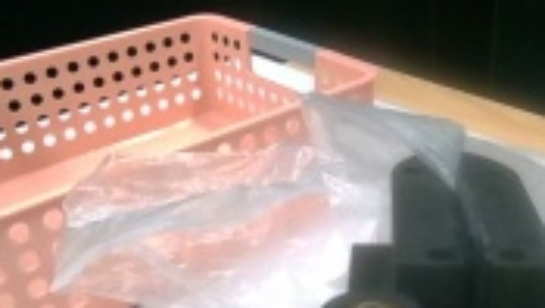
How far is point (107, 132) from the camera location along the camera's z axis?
0.546 meters

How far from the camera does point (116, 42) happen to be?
0.534 metres

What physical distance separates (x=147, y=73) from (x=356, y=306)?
49.7cm

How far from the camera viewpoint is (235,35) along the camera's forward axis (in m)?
0.538

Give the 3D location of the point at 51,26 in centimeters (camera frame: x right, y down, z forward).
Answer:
(-30.8, -18.1, 104.9)

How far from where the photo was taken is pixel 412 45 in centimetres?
159.4

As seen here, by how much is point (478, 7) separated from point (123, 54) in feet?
4.103

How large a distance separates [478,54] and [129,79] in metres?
1.284

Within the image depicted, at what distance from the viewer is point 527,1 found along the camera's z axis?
1609mm

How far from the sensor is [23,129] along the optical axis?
0.519 metres

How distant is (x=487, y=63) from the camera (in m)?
1.673

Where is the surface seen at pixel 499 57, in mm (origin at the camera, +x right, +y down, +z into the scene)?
(579, -248, 1669)

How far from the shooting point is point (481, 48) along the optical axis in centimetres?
164.5

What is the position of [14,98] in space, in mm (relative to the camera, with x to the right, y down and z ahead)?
(-175, -38, 510)

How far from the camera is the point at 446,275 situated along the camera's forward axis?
0.078m
